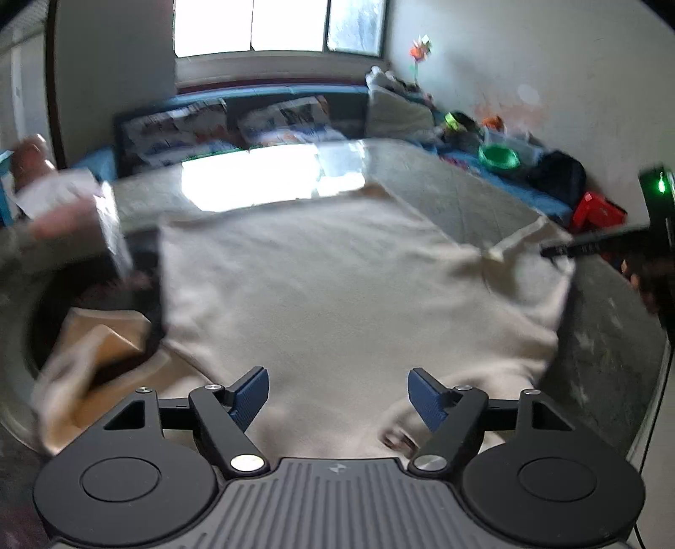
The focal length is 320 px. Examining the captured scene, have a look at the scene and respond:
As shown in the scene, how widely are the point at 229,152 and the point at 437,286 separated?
159.8cm

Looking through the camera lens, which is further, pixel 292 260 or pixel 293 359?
pixel 292 260

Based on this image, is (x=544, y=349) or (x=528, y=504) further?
(x=544, y=349)

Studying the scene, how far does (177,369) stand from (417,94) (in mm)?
2799

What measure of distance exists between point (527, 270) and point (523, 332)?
0.12 metres

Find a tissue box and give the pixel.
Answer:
(71, 210)

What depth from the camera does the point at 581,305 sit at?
26.7 centimetres

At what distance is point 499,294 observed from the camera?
0.835 feet

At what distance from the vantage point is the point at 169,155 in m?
1.31

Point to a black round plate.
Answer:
[50,304]

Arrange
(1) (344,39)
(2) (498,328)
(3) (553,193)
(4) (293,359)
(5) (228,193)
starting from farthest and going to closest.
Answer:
(1) (344,39), (3) (553,193), (5) (228,193), (2) (498,328), (4) (293,359)

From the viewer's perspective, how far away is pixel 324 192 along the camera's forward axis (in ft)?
1.33

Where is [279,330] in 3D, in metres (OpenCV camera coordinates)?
(-0.041, 0.022, 0.209)

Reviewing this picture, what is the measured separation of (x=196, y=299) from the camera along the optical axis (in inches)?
8.98

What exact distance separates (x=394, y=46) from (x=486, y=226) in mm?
3133

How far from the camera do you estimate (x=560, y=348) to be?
219 millimetres

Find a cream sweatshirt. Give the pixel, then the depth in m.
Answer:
(346, 278), 0.257 m

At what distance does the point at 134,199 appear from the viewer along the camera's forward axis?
0.38 m

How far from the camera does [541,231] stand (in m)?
0.37

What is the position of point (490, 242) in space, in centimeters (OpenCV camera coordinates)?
(18.2, -6.6, 34.5)
